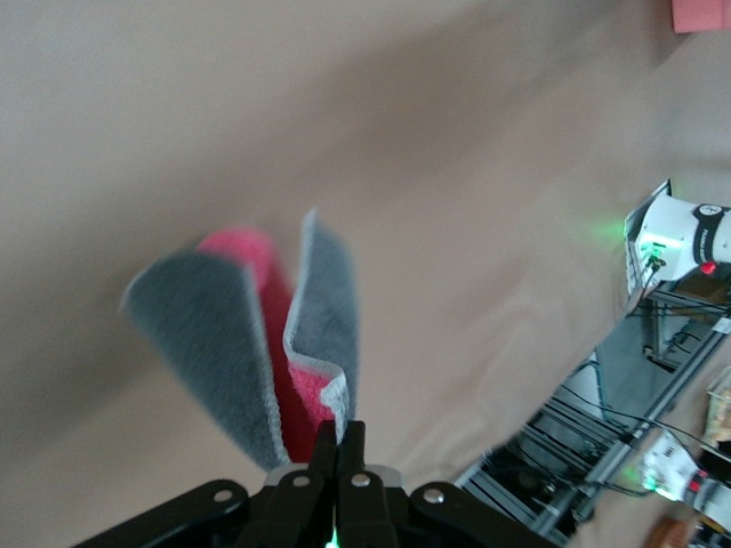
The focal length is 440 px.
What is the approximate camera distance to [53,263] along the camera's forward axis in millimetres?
415

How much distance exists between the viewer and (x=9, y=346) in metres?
0.413

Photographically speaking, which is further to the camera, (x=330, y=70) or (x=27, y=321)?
(x=330, y=70)

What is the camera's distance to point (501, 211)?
747 mm

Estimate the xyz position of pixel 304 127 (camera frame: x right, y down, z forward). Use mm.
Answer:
(-76, -178, 517)

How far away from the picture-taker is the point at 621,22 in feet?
2.603

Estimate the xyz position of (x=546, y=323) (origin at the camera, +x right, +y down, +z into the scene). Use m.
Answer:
(0.368, 0.093, 0.914)

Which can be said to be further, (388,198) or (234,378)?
(388,198)

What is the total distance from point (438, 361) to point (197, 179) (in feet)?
1.583

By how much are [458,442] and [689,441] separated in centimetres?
145.9

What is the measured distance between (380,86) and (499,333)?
19.66 inches

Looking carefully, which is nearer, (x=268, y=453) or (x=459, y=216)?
(x=268, y=453)

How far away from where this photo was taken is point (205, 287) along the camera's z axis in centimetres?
28.0

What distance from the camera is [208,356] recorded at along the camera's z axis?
23.1 centimetres

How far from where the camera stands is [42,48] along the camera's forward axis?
37.2 cm

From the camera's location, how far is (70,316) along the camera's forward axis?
17.09 inches

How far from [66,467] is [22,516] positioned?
59 millimetres

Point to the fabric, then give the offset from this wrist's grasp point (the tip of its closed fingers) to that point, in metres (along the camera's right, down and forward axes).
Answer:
(274, 354), offset (-0.036, -0.025, 0.052)
